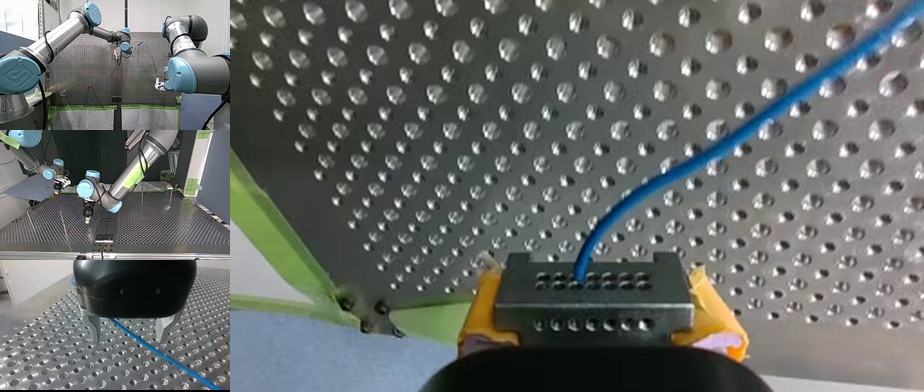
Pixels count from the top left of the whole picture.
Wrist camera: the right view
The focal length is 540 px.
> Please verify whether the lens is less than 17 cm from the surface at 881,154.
No.
